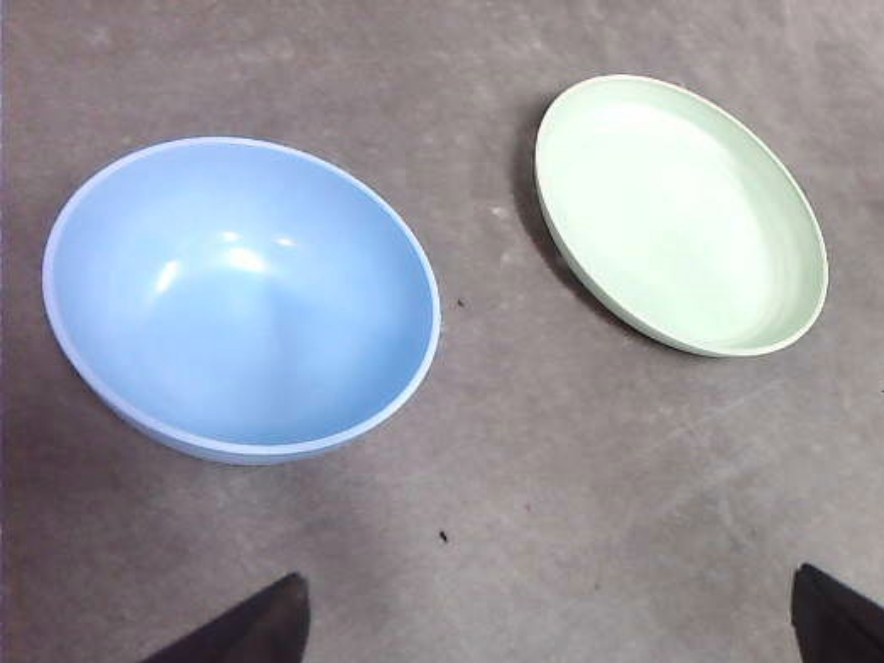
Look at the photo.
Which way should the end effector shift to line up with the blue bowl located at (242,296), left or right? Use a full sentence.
With respect to the fingers, the blue bowl located at (242,296) is located on the left.
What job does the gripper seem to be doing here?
It seems to be getting ready to handle the dishware, though the exact task isn't clear.
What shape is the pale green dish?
It is round and shallow with a low raised rim.
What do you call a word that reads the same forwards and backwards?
A palindrome
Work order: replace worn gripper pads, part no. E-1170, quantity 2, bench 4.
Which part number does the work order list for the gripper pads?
The part number listed is E-1170.
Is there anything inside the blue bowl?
No, the blue bowl is empty.
